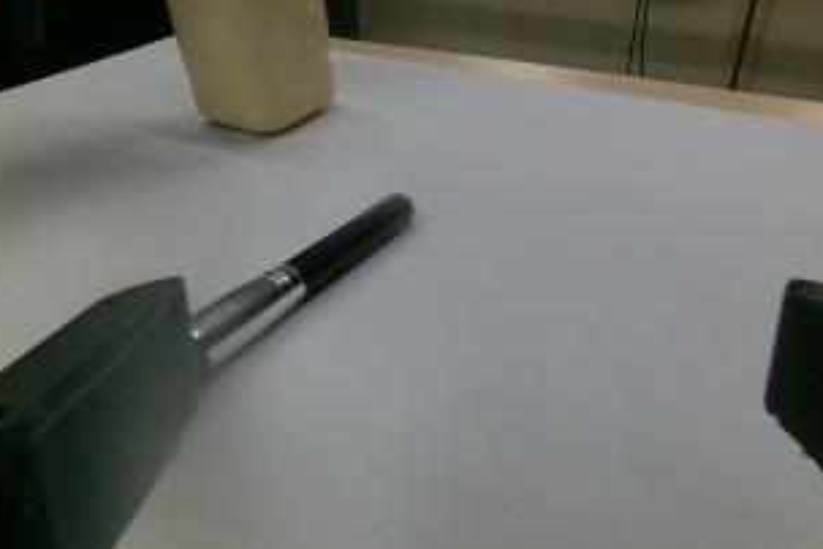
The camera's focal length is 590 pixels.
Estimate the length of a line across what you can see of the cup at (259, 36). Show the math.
True size ~ 9.6 cm
Edges: (179, 49), (324, 26)
Size in the image = sqrt((324 - 179)**2 + (49 - 26)**2) = 147 px
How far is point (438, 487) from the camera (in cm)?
17.8
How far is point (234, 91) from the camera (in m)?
0.38
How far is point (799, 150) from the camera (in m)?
0.34
